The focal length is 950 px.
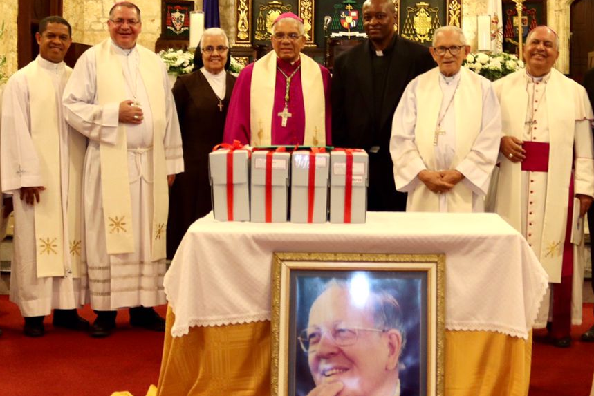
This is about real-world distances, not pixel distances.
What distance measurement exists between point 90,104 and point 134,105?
283 millimetres

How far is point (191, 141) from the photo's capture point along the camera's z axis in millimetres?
6543

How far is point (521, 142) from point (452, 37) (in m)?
0.85

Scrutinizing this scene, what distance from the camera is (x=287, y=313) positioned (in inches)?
153

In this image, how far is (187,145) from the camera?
656 cm

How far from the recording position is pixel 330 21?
13.7 meters

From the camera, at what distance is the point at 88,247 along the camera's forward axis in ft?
19.8

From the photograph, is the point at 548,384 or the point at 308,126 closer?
the point at 548,384

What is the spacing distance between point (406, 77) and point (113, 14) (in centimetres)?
189

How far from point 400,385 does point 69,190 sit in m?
2.98

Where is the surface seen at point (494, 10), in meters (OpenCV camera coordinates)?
(2.70, -2.57, 12.76)

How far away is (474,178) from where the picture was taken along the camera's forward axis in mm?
5119

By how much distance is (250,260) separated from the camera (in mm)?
3923

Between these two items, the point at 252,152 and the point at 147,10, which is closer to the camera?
the point at 252,152

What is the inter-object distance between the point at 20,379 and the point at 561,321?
3.08 m

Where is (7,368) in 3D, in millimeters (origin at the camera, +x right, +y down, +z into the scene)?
(-1537, 907, 5213)

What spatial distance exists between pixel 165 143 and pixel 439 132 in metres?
1.84

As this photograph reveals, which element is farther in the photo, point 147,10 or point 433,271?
point 147,10

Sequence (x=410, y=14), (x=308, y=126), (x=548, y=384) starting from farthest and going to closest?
(x=410, y=14) → (x=308, y=126) → (x=548, y=384)

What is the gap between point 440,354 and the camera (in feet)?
12.6

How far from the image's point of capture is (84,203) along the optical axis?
600 cm

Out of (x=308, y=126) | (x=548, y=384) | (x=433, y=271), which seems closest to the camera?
(x=433, y=271)

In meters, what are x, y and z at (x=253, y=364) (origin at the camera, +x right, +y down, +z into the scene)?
(-0.18, 0.71, 4.09)
